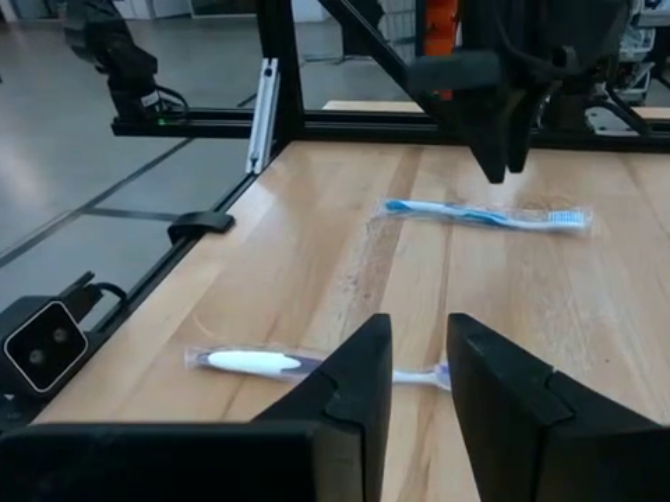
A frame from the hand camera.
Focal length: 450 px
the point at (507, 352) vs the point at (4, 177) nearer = point at (507, 352)
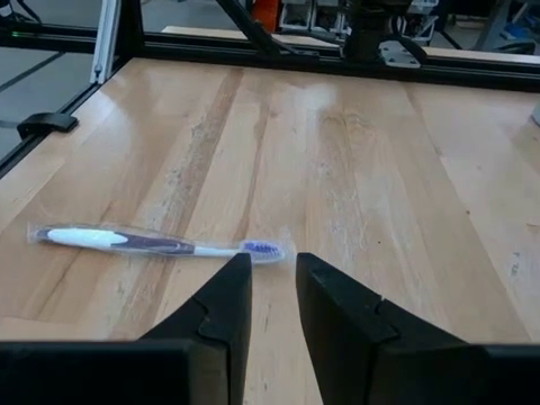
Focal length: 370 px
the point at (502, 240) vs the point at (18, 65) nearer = point at (502, 240)
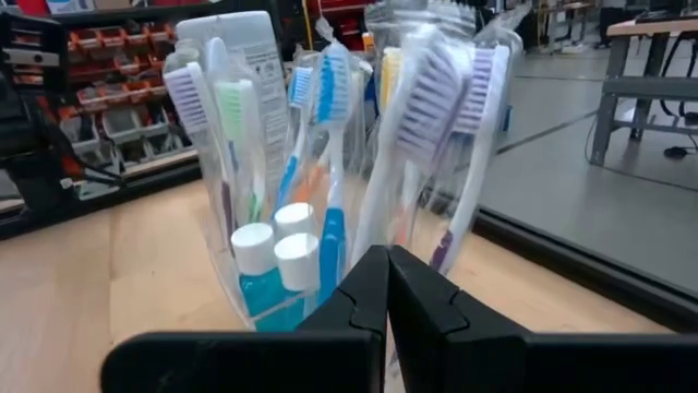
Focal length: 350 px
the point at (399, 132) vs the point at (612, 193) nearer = point at (399, 132)
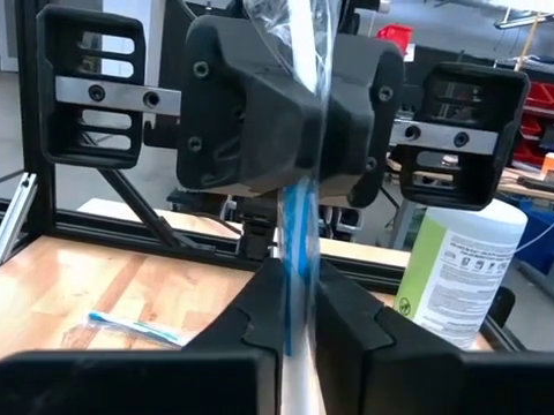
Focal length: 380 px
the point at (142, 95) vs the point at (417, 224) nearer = point at (142, 95)
